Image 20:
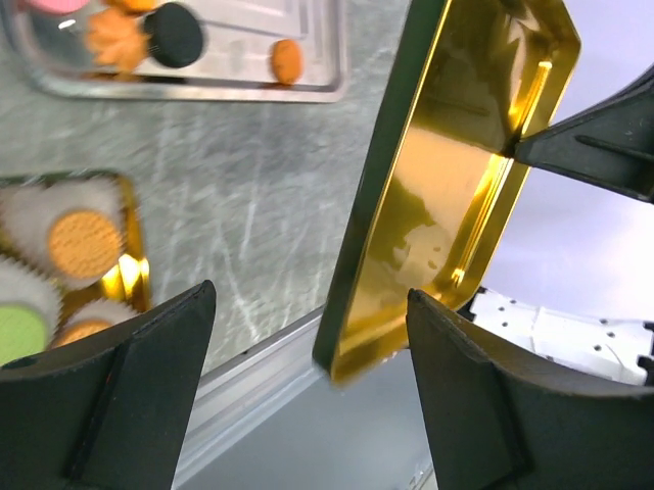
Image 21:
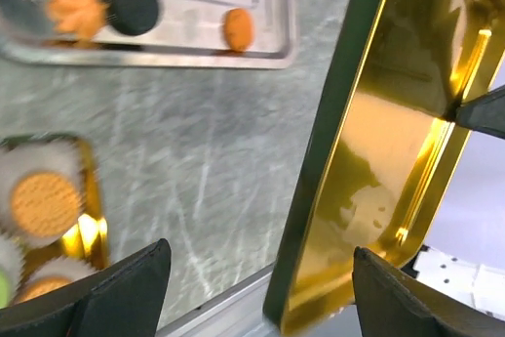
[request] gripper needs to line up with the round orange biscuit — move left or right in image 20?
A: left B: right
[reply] A
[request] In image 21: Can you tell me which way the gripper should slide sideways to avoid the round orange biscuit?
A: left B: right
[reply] B
